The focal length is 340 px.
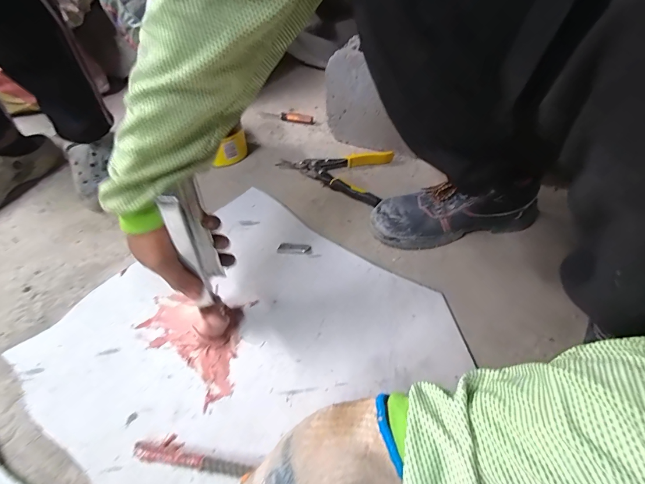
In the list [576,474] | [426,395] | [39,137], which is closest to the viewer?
[576,474]

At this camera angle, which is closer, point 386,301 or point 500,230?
point 386,301

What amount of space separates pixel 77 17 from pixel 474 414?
125.0 cm

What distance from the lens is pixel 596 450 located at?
0.549ft

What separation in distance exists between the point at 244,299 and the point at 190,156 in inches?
8.90

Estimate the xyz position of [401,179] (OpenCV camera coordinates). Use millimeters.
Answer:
(161, -125, 678)

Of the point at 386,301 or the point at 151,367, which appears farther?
the point at 386,301

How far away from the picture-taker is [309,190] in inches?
26.25

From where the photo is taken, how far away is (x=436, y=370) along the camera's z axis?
1.302 feet

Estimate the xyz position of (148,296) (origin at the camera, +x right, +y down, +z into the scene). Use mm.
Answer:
(-242, 76, 493)

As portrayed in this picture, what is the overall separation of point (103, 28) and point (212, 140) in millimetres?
1021

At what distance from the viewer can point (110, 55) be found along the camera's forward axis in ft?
3.480

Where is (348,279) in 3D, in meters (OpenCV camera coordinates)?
(0.039, 0.055, 0.502)

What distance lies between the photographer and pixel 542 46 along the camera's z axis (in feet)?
0.791

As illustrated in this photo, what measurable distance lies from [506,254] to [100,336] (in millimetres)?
592

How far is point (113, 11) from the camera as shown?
86.6 centimetres

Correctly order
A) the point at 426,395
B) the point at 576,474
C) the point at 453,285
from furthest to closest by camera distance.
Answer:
1. the point at 453,285
2. the point at 426,395
3. the point at 576,474

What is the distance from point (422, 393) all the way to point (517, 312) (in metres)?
0.292

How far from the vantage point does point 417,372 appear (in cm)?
39.6

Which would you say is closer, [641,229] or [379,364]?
[641,229]

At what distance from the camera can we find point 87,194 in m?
0.617

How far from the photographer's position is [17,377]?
422 mm

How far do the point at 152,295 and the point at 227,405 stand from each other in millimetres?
203
